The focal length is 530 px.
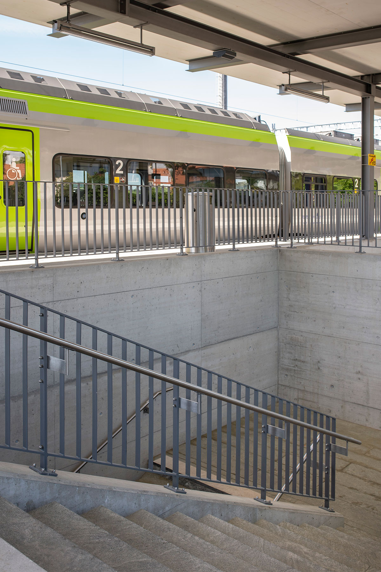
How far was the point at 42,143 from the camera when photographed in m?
8.83

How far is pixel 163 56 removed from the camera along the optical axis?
444 inches

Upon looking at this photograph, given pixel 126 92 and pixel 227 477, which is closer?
pixel 227 477

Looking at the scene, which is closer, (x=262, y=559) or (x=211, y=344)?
(x=262, y=559)

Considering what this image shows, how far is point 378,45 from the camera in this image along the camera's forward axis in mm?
10570

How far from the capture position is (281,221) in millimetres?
10812

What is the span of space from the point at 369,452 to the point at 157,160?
662 cm

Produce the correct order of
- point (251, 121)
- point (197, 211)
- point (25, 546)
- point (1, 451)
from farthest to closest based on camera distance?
point (251, 121) > point (197, 211) > point (1, 451) > point (25, 546)

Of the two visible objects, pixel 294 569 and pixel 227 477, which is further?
pixel 227 477

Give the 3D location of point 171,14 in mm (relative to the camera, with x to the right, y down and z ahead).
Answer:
(-311, -4478, 8734)

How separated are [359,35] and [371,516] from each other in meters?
8.15

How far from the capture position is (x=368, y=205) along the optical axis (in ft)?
36.5

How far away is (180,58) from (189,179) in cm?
264

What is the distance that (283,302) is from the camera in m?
10.6

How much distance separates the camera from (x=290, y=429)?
32.5ft

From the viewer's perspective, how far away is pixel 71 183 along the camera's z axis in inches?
268

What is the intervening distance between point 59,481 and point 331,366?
7479 mm

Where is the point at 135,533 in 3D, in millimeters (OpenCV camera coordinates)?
(-348, 1563, 3350)

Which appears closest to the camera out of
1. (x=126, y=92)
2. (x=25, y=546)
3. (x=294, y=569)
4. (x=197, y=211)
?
(x=25, y=546)

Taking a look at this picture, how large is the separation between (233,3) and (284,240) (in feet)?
14.9

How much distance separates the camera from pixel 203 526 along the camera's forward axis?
13.0 ft

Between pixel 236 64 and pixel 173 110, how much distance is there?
1848 mm

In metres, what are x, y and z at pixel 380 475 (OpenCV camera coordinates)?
(2.85, 2.83, 7.93)
